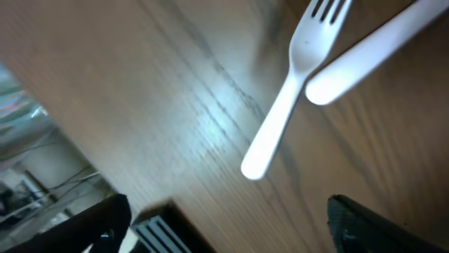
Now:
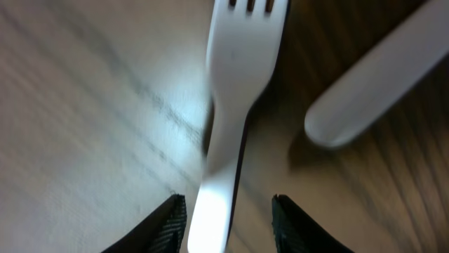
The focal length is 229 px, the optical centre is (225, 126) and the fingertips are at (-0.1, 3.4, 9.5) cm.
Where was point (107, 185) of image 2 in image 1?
[186, 126]
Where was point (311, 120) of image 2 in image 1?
[308, 88]
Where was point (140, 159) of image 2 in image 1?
[210, 111]
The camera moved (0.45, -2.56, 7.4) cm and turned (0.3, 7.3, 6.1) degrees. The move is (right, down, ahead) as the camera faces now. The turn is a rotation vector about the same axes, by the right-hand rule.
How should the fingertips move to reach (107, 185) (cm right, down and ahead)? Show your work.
Same point in image 1: (186, 126)
Lens distortion: small
Corrected for the turn = (186, 126) rotated by (-0.3, -7.3, -6.1) degrees = (155, 133)
Shift in y = 133 - 185 = -52 px
Pixels from centre = 133 - 126 = 7 px
Depth = (focal length * move down - pixels from centre * move ahead) / shift = (229 * (-2.56) - 7 * 7.4) / (-52) = (-586.24 - 51.8) / (-52) = -638.04 / (-52) = 12.3 cm
Right of the camera = (x - centre x) * depth / focal length = (107 - 225) * 12.3 / 229 = -6.3 cm
Down from the camera = (y - centre y) * depth / focal length = (185 - 126) * 12.3 / 229 = 3.2 cm
Offset = (right, down, depth) - fingertips = (-6.3, 3.2, 12.3) - (-0.1, 3.4, 9.5) = (-6.2, -0.2, 2.8) cm
Between the fingers? no
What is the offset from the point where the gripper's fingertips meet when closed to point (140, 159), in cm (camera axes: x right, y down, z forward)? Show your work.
Same point in image 1: (210, 111)
Lens distortion: small
Corrected for the turn = (210, 111) rotated by (-0.3, -7.3, -6.1) degrees = (179, 115)
Shift in y = 115 - 159 = -44 px
Pixels from centre = 115 - 126 = -11 px
Depth = (focal length * move down - pixels from centre * move ahead) / shift = (229 * (-2.56) - (-11) * 7.4) / (-44) = (-586.24 - (-81.4)) / (-44) = -504.84 / (-44) = 11.5 cm
Right of the camera = (x - centre x) * depth / focal length = (140 - 225) * 11.5 / 229 = -4.3 cm
Down from the camera = (y - centre y) * depth / focal length = (159 - 126) * 11.5 / 229 = 1.7 cm
Offset = (right, down, depth) - fingertips = (-4.3, 1.7, 11.5) - (-0.1, 3.4, 9.5) = (-4.2, -1.7, 2.0) cm
Between the fingers? no
